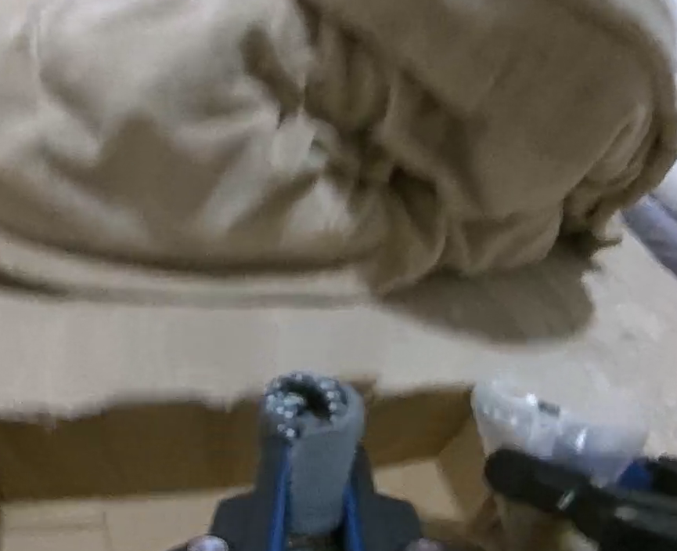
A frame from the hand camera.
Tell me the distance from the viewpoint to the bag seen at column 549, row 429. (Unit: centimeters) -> Around 17cm.
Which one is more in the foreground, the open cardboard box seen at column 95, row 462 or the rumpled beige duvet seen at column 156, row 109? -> It's the open cardboard box.
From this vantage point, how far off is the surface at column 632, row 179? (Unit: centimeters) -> Roughly 47cm.
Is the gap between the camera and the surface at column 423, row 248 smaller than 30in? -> yes
